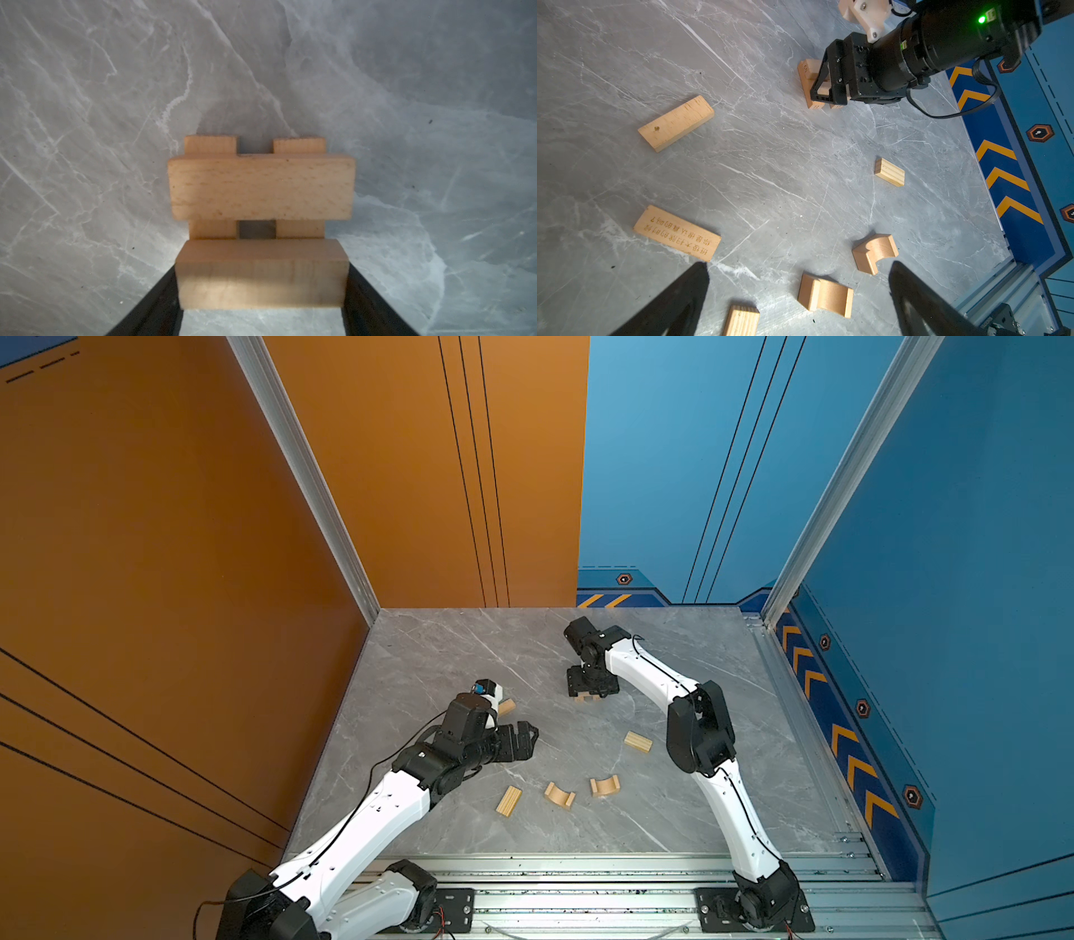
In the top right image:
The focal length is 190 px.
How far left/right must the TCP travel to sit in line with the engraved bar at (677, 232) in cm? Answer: left: 11.8cm
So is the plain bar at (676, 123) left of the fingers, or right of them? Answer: left
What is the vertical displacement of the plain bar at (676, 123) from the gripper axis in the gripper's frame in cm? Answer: up: 3.1cm
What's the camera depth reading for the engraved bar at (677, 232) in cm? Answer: 18.6cm
